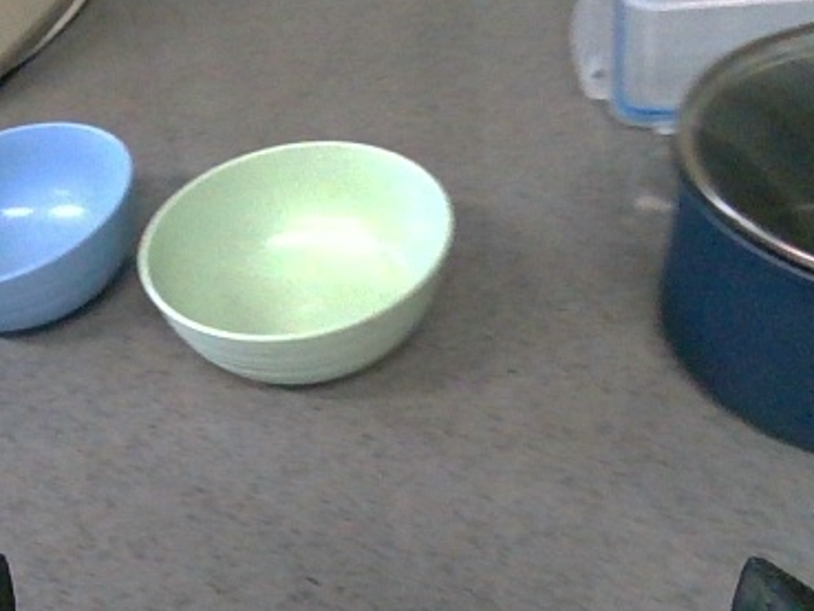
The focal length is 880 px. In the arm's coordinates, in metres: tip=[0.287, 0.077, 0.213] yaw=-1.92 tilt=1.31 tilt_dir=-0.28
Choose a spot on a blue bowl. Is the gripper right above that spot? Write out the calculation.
Blue bowl: at (5, 234)
Going straight down, the gripper lands: below the picture
Error right in the picture ≈ -0.201 m
Error up in the picture ≈ 0.338 m
Picture right, in the arm's axes = (cos(yaw), sin(yaw)) = (cos(-1.92), sin(-1.92)) = (-0.342, -0.940)
Picture up, in the arm's axes = (-sin(yaw), cos(yaw)) = (0.940, -0.342)
Move = error right × picture right + error up × picture up = -0.201 × (-0.342, -0.940) + 0.338 × (0.940, -0.342) = (0.386, 0.073) m
New position = tip + move = (0.287, 0.077) + (0.386, 0.073) = (0.673, 0.150) m
Distance to move = √(0.386² + 0.073²) = 0.393 m
Lined up (within 0.02 m)? 0.393 ≥ 0.02, so no
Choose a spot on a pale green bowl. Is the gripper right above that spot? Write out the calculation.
Pale green bowl: at (294, 261)
Going straight down, the gripper lands: below the picture
Error right in the picture ≈ -0.043 m
Error up in the picture ≈ 0.287 m
Picture right, in the arm's axes = (cos(yaw), sin(yaw)) = (cos(-1.92), sin(-1.92)) = (-0.342, -0.940)
Picture up, in the arm's axes = (-sin(yaw), cos(yaw)) = (0.940, -0.342)
Move = error right × picture right + error up × picture up = -0.043 × (-0.342, -0.940) + 0.287 × (0.940, -0.342) = (0.284, -0.058) m
New position = tip + move = (0.287, 0.077) + (0.284, -0.058) = (0.571, 0.019) m
Distance to move = √(0.284² + (-0.058)²) = 0.290 m
Lined up (within 0.02 m)? 0.290 ≥ 0.02, so no
